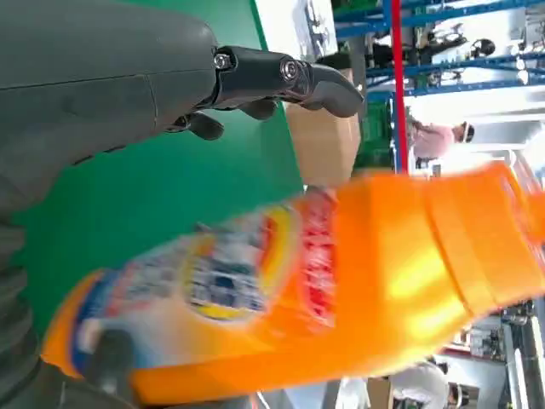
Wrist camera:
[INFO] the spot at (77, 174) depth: 31.3 cm
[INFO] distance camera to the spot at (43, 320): 28.2 cm
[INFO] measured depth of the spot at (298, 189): 84.5 cm
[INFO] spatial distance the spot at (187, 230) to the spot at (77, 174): 16.7 cm
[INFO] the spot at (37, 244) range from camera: 27.8 cm
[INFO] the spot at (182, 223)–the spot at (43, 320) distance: 19.1 cm
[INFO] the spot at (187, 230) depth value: 45.7 cm
